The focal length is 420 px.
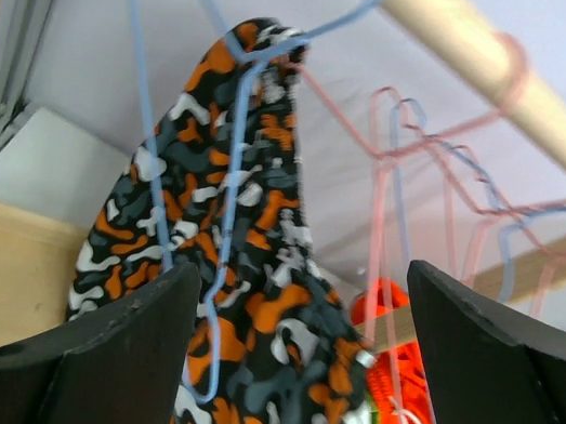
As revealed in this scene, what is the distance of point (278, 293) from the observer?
34.3cm

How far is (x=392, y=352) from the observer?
2.101ft

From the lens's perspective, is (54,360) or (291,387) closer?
(54,360)

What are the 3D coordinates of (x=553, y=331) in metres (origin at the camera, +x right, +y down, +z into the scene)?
(0.055, 0.024, 0.082)

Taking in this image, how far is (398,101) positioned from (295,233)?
0.298 metres

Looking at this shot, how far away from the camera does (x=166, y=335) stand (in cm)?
11.3

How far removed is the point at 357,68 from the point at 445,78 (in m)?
0.109

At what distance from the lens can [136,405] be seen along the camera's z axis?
94 mm

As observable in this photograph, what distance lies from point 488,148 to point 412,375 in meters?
0.362

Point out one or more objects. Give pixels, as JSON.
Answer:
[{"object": "blue hanger", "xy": [239, 122]}]

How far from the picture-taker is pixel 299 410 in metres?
0.321

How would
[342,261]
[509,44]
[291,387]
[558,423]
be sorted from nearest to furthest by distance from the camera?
[558,423], [509,44], [291,387], [342,261]

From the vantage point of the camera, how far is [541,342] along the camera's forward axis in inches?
2.92

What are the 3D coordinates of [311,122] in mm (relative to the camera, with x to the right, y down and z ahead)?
(39, -126, 599)

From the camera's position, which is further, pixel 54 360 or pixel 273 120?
pixel 273 120

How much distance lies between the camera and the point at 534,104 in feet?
0.794

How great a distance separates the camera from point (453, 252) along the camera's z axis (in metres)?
0.760

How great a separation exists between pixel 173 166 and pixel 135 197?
5.5 centimetres
